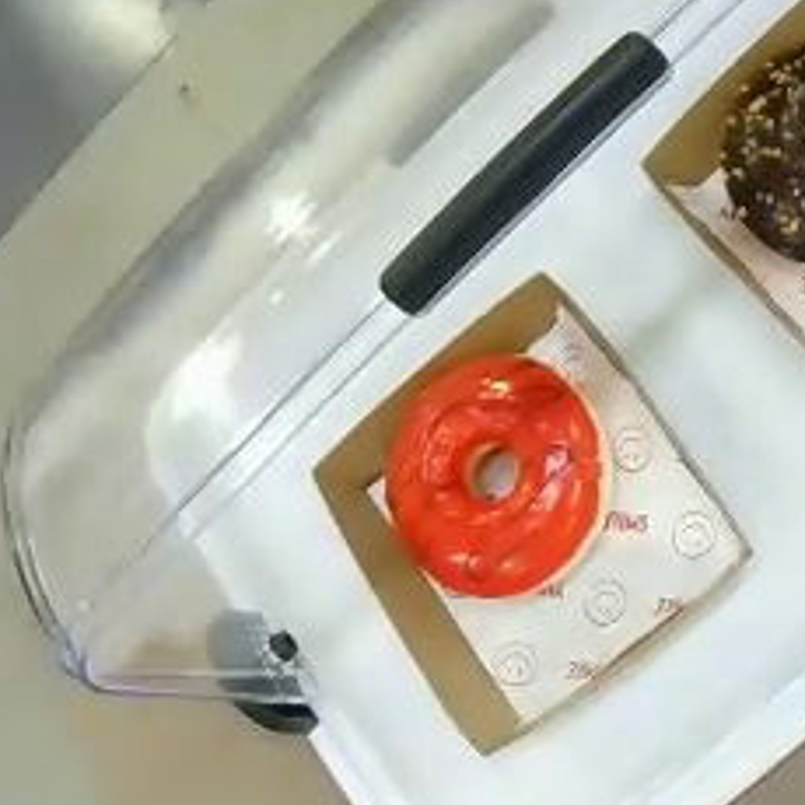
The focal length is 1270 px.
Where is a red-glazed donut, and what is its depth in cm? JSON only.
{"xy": [491, 411], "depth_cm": 48.5}
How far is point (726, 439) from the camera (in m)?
0.48
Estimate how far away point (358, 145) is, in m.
0.34
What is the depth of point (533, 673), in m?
0.50
